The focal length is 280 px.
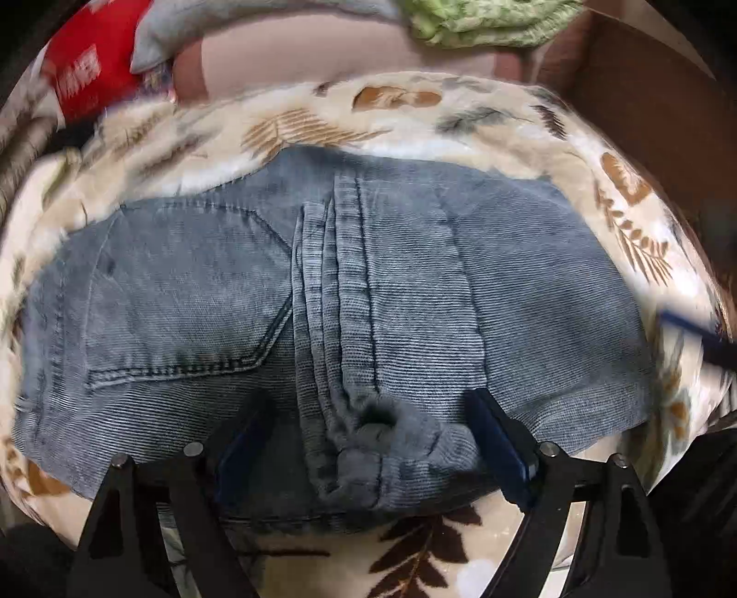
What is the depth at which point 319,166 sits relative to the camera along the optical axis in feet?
0.58

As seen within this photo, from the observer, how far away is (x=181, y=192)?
0.666 feet

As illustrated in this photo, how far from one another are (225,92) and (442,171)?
21.38 inches

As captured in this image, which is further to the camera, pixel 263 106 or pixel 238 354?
pixel 263 106

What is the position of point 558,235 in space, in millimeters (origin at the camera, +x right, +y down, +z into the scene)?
(137, -58, 164)

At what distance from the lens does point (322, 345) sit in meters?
0.12

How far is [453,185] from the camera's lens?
0.17 m

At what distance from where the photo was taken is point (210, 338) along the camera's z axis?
12.1 centimetres

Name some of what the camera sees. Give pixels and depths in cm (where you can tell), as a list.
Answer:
- pink bolster (300, 50)
- cream leaf-patterned blanket (322, 123): 26.2 cm
- grey pillow (221, 23)
- green cloth (484, 18)
- brown board (645, 92)
- red bag (78, 77)

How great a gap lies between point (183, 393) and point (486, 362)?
0.14 meters

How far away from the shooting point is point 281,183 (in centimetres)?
17.4

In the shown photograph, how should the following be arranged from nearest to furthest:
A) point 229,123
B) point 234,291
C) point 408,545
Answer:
point 408,545 → point 234,291 → point 229,123

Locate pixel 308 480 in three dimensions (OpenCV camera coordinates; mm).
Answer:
(-24, 67, 100)

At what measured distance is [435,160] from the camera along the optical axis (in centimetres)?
21.4

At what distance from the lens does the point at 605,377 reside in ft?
0.38

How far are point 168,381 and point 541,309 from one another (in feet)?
0.64

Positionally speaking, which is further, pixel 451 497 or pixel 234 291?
pixel 234 291

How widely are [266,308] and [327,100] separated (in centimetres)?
34.3
